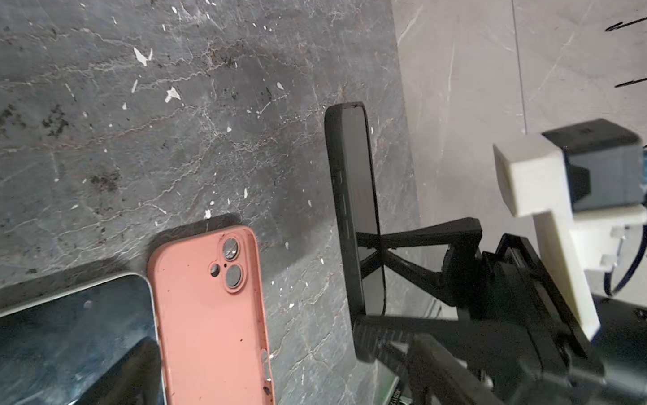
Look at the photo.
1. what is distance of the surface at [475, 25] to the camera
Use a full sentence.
From the viewpoint of this photo, the surface at [475, 25] is 22.3 inches away.
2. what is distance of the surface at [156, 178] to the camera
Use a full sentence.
From the viewpoint of this photo, the surface at [156, 178] is 6.2 inches away.
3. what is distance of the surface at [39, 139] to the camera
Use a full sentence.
From the viewpoint of this photo, the surface at [39, 139] is 4.4 inches away.
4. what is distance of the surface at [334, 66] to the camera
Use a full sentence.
From the viewpoint of this photo, the surface at [334, 66] is 13.7 inches away.
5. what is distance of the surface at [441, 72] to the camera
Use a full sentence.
From the viewpoint of this photo, the surface at [441, 72] is 23.9 inches away.
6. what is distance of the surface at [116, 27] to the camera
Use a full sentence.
From the viewpoint of this photo, the surface at [116, 27] is 5.6 inches away.
